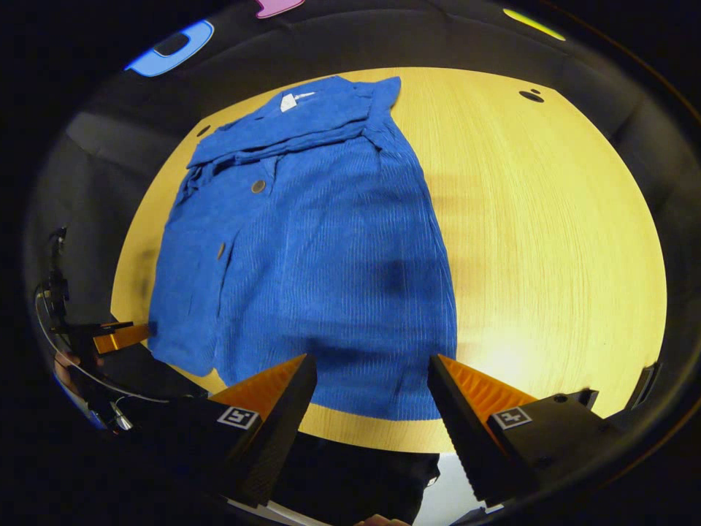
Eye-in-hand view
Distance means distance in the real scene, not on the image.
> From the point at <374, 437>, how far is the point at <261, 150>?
approx. 42.6 cm
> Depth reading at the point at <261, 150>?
approx. 29.6 cm
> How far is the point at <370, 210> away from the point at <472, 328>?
approx. 15.5 cm
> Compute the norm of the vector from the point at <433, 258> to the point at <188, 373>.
approx. 35.9 cm
